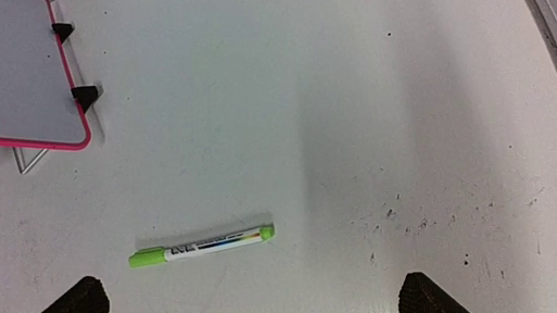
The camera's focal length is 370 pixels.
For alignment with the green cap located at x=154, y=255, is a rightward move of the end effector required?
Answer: No.
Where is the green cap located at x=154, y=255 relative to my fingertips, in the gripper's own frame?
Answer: Left 9.0 cm, then down 16.5 cm, then forward 15.6 cm.
